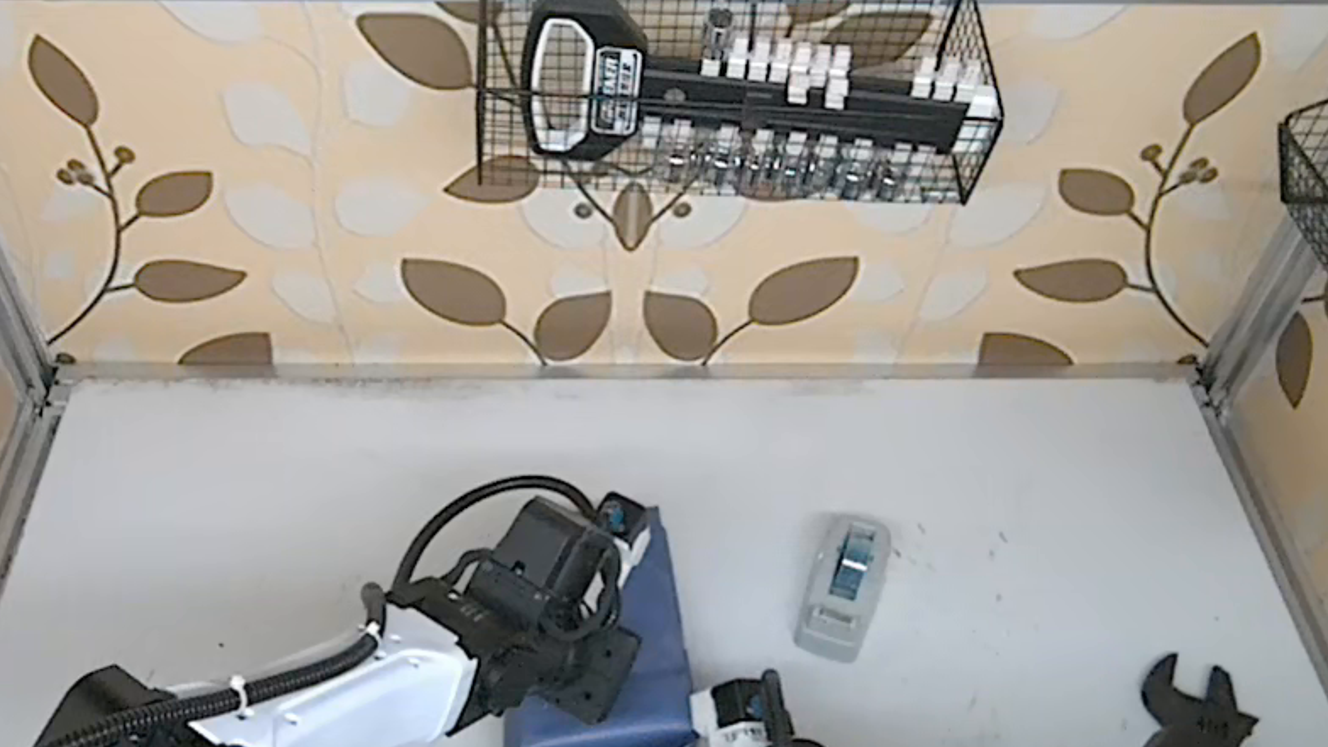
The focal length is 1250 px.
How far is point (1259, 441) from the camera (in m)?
1.224
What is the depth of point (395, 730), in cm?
61.3
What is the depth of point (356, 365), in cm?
126.0
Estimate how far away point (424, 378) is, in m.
1.226
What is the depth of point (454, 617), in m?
0.679
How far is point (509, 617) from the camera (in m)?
0.730
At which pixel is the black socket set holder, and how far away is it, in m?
(752, 107), 0.846 m
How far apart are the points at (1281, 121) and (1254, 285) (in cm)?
34.9
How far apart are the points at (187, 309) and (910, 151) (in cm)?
69.4
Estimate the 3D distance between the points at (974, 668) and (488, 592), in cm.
48.0
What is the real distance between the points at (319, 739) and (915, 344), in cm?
86.1
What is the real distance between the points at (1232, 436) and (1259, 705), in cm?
35.1
